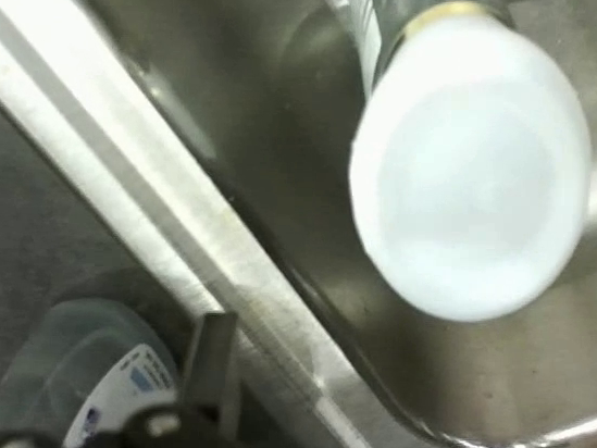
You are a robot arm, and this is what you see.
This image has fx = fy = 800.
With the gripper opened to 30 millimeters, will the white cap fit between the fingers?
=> no
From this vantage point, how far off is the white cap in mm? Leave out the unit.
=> 159
